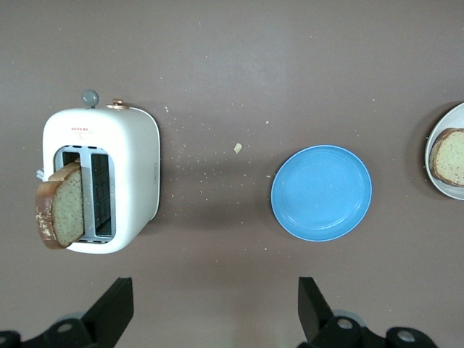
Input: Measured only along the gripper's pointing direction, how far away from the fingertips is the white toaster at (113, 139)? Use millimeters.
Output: 237 millimeters
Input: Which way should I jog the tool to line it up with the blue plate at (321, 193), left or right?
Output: Right
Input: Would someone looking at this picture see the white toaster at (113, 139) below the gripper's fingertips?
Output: No
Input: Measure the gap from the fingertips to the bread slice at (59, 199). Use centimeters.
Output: 29.6 centimeters
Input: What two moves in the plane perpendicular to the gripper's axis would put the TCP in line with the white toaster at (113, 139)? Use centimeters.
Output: Left 16.0 centimeters, up 9.4 centimeters
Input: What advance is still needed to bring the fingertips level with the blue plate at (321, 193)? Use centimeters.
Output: 40.5 centimeters
